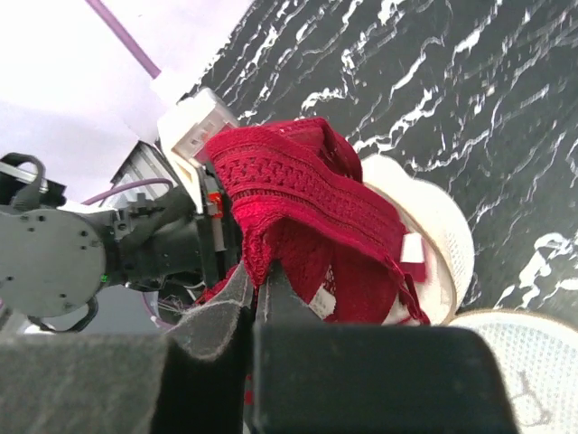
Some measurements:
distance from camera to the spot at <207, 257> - 28 centimetres.
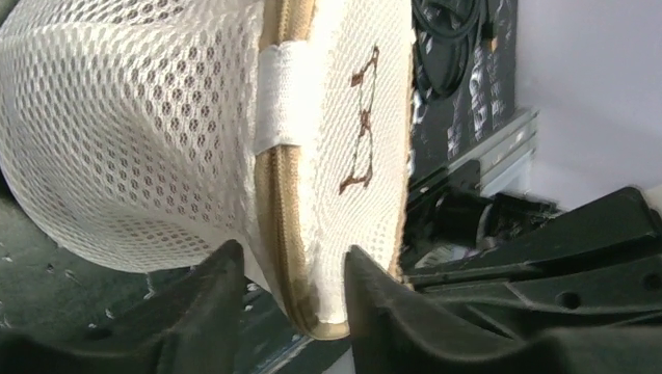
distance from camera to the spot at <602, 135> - 65 centimetres.
